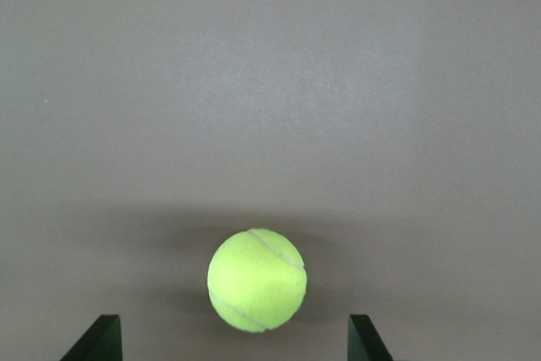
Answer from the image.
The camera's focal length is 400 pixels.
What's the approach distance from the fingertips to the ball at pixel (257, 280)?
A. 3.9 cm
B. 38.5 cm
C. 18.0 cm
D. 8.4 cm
D
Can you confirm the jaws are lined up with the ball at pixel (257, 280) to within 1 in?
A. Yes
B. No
A
